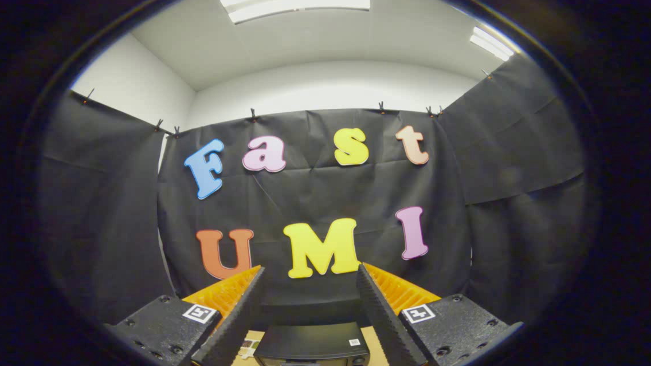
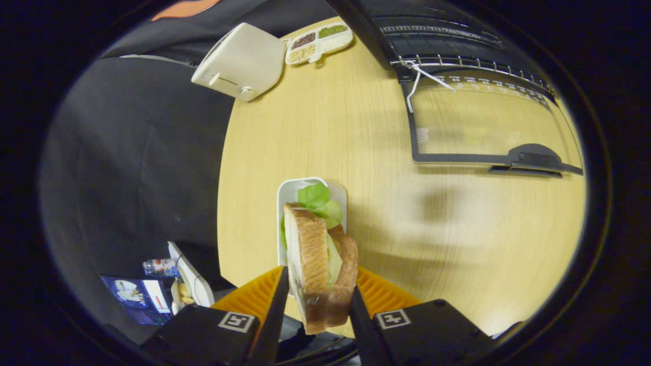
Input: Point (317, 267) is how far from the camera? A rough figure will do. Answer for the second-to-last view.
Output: Around 86 centimeters
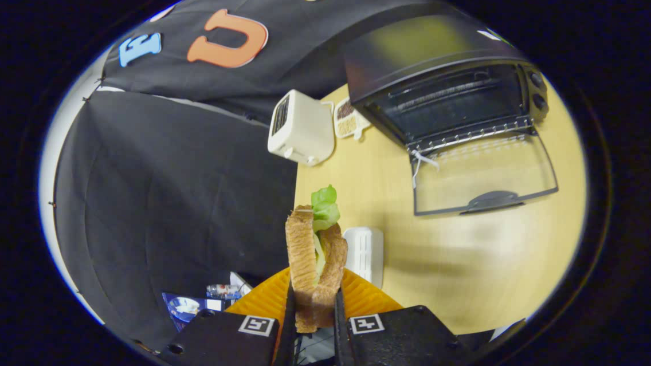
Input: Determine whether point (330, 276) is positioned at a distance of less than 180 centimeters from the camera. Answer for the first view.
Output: Yes
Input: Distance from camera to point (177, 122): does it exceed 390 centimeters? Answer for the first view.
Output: No
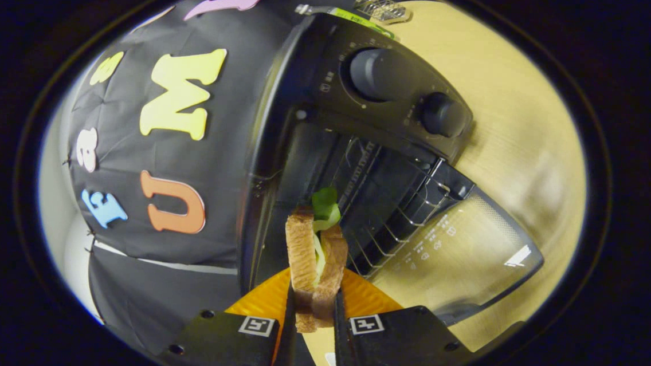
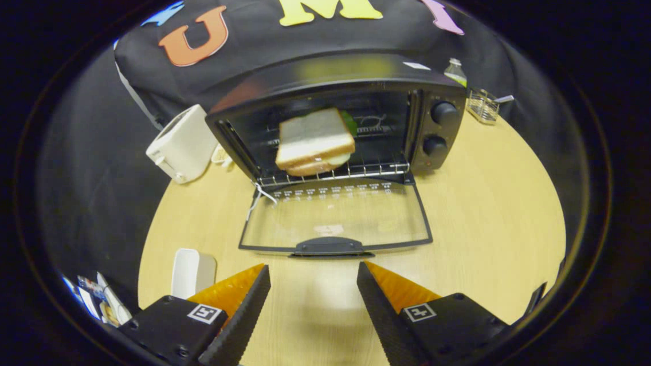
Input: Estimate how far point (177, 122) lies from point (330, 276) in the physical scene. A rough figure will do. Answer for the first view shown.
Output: Around 265 centimeters
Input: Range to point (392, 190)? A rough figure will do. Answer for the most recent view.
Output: Around 29 centimeters
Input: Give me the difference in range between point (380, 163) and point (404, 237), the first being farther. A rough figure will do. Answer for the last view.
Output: Around 4 centimeters
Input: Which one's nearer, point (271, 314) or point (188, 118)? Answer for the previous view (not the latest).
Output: Point (271, 314)
